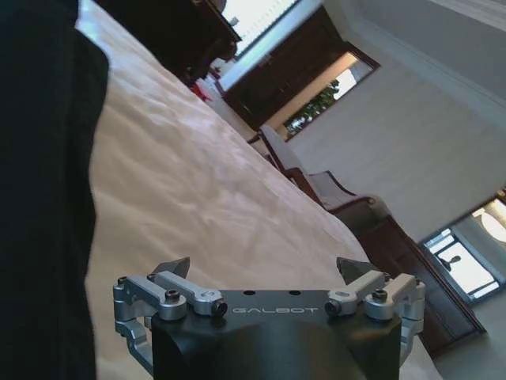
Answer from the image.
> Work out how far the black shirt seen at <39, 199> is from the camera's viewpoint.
0.2 m
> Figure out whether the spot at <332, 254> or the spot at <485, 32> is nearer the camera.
the spot at <332, 254>
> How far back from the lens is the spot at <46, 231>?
0.2 m
